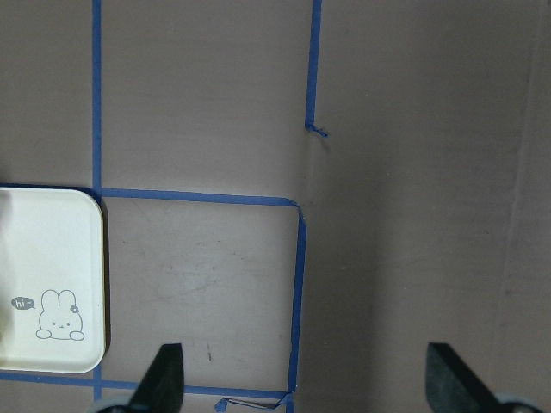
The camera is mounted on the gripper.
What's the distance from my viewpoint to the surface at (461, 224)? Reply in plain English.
It's 18.1 in away.
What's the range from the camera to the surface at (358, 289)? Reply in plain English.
18.6 in, roughly.
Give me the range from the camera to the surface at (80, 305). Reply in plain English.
About 18.9 in.
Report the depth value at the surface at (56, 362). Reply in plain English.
Roughly 19.3 in from the viewpoint.
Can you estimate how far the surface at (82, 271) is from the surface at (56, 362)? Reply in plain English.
Looks like 4.9 in.
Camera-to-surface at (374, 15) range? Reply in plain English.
Its depth is about 17.0 in.
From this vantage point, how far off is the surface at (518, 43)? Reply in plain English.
Somewhere near 17.0 in.
